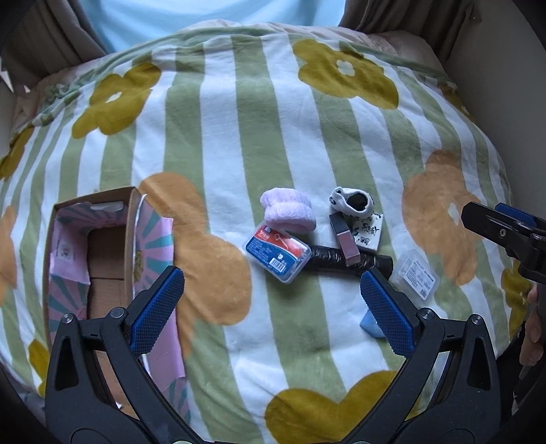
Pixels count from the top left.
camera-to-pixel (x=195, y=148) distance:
33.0 centimeters
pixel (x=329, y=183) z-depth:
32.7 centimeters
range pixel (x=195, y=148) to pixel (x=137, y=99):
19.9 centimeters
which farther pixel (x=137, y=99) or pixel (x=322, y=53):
pixel (x=322, y=53)
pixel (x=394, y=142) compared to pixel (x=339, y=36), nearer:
pixel (x=394, y=142)
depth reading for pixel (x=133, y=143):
31.5 centimeters
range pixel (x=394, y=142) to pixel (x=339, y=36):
44.2 centimeters
